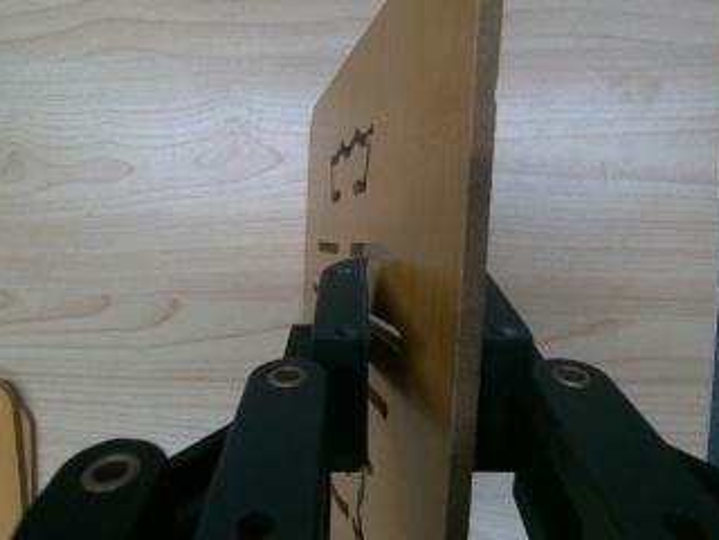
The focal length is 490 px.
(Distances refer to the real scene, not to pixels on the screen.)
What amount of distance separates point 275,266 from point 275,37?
0.093 meters

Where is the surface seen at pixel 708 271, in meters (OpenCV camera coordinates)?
(0.130, 0.000, 0.180)

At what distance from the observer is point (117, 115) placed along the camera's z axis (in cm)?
21.0

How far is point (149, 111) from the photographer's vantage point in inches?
8.18

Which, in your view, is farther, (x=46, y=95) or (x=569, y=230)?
(x=46, y=95)

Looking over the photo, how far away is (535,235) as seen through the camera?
0.188 meters

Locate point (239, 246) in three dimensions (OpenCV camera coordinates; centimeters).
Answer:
(-5.1, -1.0, 20.6)

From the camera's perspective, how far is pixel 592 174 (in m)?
0.184

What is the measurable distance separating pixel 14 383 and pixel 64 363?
28 millimetres

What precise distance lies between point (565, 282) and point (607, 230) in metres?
0.025

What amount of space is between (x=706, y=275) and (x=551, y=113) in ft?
0.274

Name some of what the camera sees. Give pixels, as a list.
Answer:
- thin board (414, 192)

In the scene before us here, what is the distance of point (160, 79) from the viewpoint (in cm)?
20.6

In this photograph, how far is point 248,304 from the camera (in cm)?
20.7

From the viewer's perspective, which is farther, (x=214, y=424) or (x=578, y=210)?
(x=214, y=424)

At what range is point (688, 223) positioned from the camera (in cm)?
18.0

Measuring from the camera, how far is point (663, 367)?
185 mm

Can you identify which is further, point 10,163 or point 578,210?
point 10,163
